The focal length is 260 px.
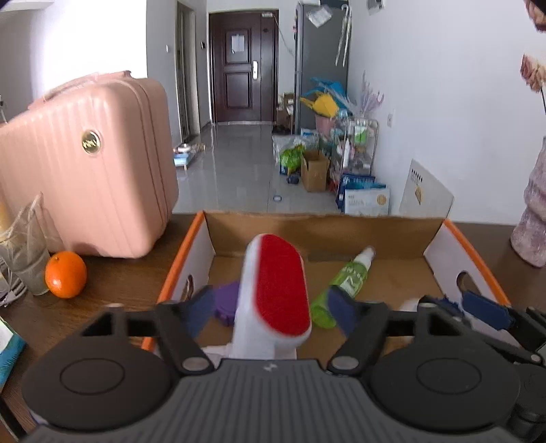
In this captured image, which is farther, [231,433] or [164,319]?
[164,319]

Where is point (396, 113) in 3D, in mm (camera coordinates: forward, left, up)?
(1344, -781, 707)

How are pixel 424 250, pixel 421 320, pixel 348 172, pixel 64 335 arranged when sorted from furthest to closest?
pixel 348 172 > pixel 424 250 > pixel 64 335 > pixel 421 320

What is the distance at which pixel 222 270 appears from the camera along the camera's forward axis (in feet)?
1.017

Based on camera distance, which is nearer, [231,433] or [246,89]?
[231,433]

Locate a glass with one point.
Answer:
(24, 252)

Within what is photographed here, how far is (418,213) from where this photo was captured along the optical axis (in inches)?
44.54

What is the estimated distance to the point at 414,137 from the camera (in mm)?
1161

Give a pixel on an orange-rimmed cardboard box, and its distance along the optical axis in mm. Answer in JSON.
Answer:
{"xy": [191, 235], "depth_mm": 255}

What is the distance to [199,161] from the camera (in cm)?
279.1

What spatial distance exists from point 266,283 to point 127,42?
2713mm

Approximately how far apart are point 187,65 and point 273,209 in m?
2.747

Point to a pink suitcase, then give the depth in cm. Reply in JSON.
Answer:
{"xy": [85, 170], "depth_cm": 22.6}

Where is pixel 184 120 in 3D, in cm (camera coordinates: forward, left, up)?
(316.4, 119.5, 147.2)

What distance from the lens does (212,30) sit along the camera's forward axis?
10.741 feet

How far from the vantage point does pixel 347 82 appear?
2.333 meters

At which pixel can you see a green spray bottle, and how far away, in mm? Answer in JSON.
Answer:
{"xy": [351, 276], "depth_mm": 261}

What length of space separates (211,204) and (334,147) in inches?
43.47

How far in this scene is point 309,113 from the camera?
2.518m

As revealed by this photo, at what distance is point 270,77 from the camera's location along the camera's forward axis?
12.438 feet

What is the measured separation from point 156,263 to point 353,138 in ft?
5.306
